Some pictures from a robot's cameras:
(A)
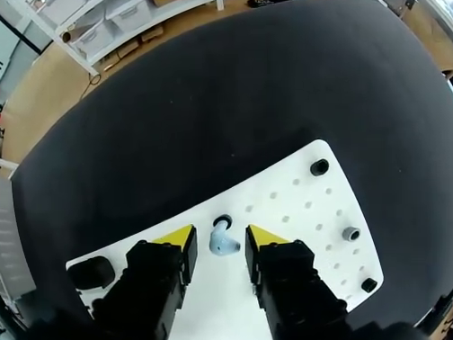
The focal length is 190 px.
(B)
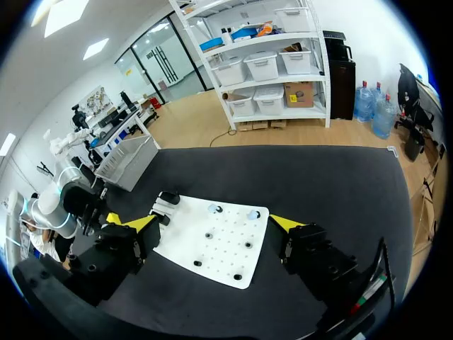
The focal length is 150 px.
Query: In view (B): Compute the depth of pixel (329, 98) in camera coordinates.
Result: 1.031m
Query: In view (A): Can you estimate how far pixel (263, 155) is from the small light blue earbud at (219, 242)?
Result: 0.076m
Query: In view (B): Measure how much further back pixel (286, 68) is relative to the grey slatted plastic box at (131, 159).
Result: 0.555m
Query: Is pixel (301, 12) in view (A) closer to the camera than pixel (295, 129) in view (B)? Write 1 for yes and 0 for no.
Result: 1
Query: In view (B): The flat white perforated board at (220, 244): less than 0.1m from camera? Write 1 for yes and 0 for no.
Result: 0
